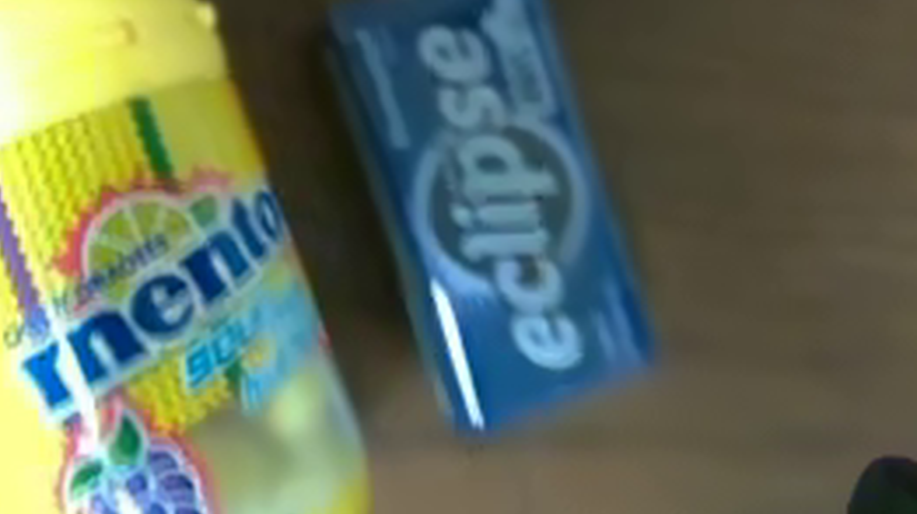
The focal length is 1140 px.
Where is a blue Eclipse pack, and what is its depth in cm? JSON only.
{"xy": [533, 323], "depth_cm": 19.4}
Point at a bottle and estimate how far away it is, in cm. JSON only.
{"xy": [82, 218], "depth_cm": 15.7}
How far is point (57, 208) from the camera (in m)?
0.156
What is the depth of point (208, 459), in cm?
15.7
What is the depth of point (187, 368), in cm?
15.8
